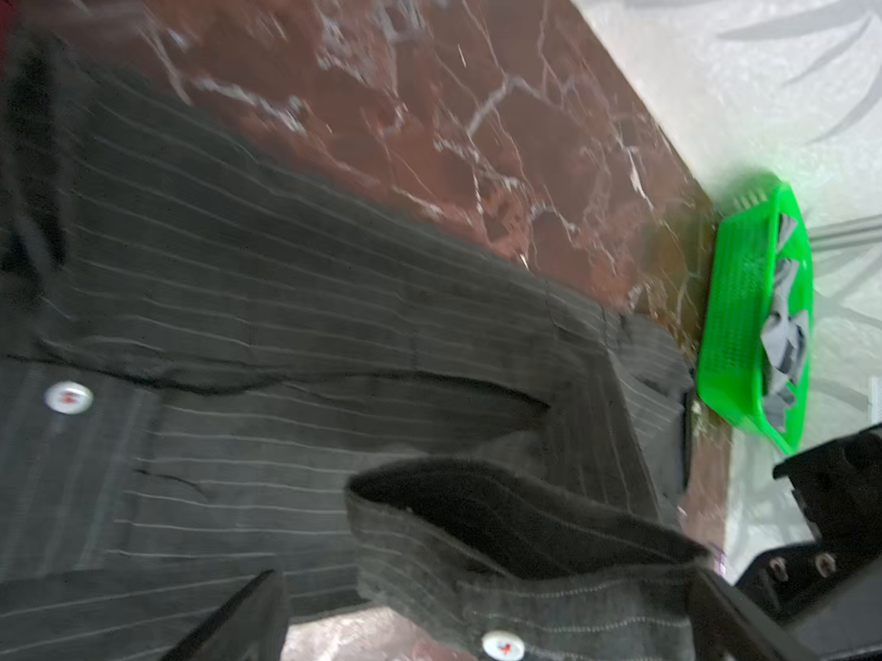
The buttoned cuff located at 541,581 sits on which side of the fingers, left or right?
right
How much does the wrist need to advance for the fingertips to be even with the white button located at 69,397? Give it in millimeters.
79
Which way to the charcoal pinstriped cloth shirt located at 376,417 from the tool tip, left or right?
left
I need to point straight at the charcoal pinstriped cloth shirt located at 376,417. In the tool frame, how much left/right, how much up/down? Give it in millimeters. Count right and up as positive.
-71, -63
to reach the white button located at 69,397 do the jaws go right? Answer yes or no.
No
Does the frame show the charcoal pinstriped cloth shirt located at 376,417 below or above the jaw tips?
Above
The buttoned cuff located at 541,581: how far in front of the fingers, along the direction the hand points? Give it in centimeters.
0.5
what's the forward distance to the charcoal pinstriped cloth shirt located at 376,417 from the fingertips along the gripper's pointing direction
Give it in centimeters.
16.3
